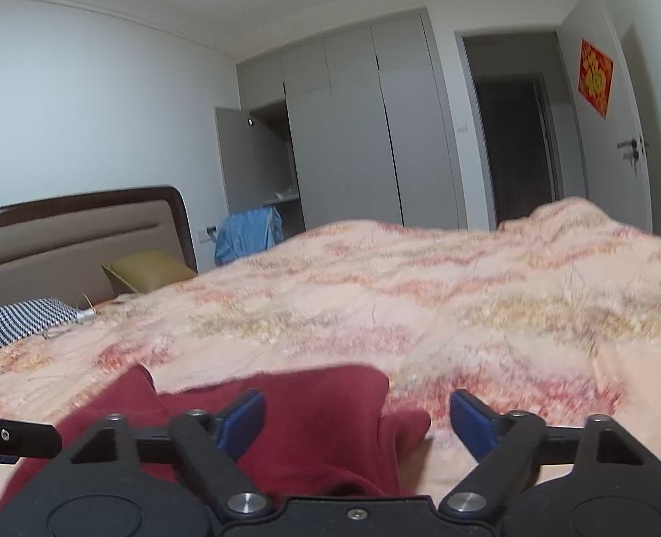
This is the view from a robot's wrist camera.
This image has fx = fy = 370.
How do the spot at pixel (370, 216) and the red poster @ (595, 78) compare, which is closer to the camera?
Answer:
The red poster @ (595, 78).
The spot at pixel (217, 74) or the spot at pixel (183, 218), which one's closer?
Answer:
The spot at pixel (183, 218).
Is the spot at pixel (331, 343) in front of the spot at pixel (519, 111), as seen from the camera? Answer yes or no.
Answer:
Yes.
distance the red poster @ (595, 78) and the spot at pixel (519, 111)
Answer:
About 2.13 meters.
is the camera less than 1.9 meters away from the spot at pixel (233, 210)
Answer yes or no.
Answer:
No.
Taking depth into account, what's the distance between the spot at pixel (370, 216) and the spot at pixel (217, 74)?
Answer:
About 1.92 meters.
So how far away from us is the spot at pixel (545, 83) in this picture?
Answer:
About 3.28 meters.
